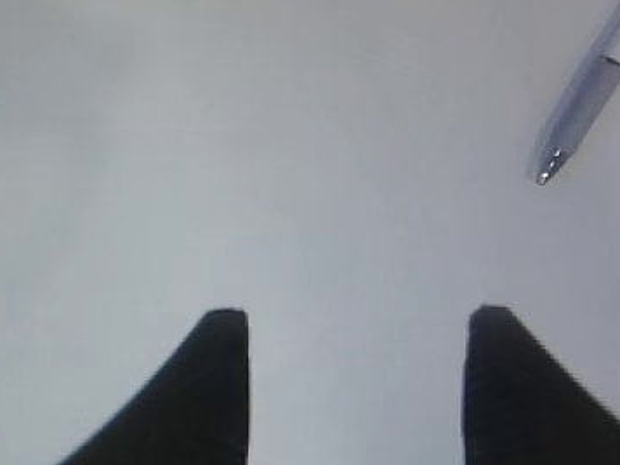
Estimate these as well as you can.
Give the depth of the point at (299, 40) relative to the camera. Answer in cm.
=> 34.2 cm
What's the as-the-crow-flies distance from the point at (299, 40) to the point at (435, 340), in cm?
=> 13.6 cm
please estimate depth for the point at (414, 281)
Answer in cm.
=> 35.5 cm
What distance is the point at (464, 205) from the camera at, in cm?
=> 34.7 cm
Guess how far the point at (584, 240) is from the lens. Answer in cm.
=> 34.4 cm
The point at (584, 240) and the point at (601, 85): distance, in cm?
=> 6.3 cm
